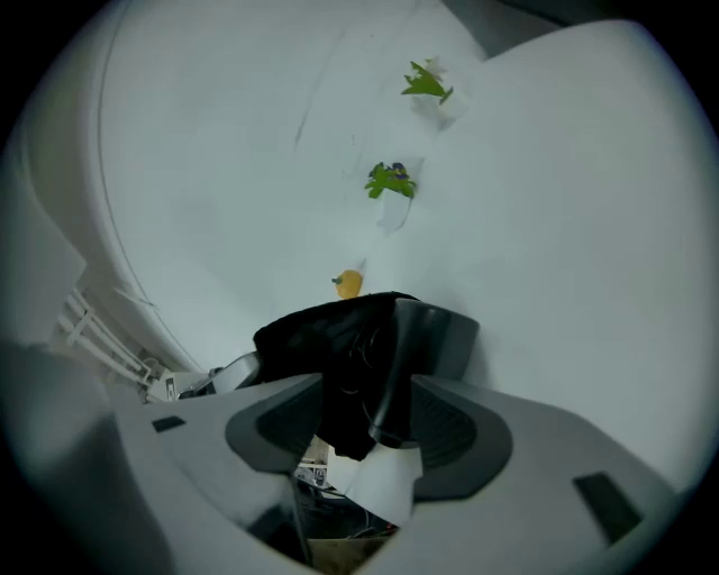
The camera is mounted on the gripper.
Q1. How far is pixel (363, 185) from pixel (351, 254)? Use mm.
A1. Approx. 222 mm.

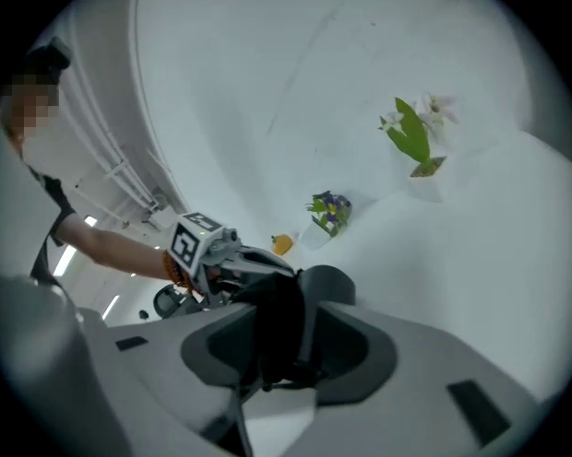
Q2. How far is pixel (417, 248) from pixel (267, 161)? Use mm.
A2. Approx. 431 mm.

